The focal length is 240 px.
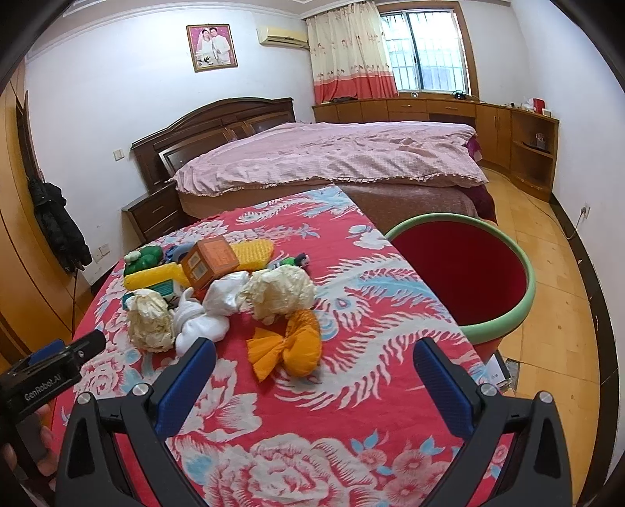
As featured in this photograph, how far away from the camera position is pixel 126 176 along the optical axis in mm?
1449

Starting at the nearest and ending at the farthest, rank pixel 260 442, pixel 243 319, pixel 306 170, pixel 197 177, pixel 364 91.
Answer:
pixel 260 442, pixel 243 319, pixel 306 170, pixel 197 177, pixel 364 91

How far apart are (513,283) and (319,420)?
0.331 metres

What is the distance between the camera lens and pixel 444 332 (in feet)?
0.578

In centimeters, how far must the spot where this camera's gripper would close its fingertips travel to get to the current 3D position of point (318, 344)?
4.7

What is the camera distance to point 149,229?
4.895ft

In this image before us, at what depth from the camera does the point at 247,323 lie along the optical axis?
23.2 cm

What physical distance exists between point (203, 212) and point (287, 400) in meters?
1.605

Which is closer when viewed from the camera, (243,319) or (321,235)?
(243,319)

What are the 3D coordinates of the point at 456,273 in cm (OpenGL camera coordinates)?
(27.0, -0.6, -39.8)

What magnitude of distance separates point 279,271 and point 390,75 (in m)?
3.539

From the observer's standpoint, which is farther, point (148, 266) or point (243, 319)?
point (148, 266)

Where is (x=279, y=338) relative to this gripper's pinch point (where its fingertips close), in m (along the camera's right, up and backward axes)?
(-0.029, -0.019, -0.062)

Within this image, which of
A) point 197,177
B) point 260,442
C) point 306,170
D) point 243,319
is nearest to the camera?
point 260,442

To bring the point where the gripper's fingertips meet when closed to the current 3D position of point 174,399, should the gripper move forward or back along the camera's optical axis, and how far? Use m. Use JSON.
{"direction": "back", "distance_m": 0.062}

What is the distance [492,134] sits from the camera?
68.73 inches

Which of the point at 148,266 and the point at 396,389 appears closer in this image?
the point at 396,389

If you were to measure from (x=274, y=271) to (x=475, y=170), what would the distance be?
74.2 centimetres

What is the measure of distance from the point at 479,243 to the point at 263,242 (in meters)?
0.350

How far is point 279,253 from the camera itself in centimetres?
32.5

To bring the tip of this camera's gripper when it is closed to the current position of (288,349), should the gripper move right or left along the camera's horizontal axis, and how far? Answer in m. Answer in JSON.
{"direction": "left", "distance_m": 0.021}

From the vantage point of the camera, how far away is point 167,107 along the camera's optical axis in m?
1.506

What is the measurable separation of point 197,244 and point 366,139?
51.16 inches

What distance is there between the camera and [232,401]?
0.166m

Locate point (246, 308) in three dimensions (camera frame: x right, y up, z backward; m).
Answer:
(-0.059, -0.034, -0.207)

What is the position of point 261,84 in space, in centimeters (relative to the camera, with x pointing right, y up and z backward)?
(-63.0, 227.2, -220.7)

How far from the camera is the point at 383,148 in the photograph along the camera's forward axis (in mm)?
971
